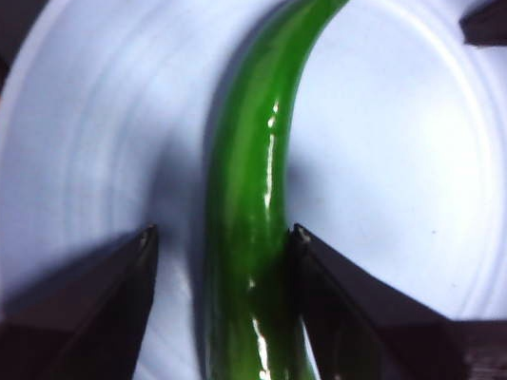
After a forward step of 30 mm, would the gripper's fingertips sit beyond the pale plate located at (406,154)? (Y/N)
N

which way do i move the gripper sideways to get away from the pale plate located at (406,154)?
left

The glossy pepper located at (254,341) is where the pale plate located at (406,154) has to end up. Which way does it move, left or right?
left

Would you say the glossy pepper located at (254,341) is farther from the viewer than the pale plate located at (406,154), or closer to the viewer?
closer

